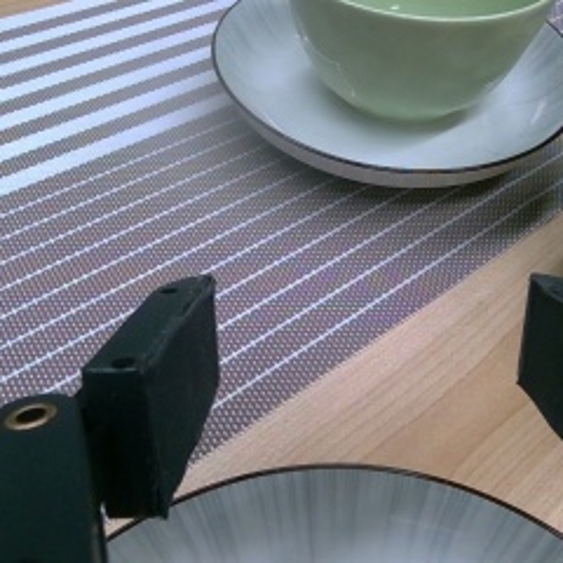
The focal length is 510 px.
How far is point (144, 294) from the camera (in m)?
0.196
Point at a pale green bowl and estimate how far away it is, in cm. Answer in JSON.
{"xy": [414, 57], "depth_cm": 19.8}
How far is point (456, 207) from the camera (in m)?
0.232
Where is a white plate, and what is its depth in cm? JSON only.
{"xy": [329, 512], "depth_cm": 12.7}
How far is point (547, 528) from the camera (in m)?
0.117
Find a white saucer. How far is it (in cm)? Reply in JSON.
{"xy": [451, 151], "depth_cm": 24.3}
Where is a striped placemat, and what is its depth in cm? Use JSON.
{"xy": [95, 181], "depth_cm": 23.0}
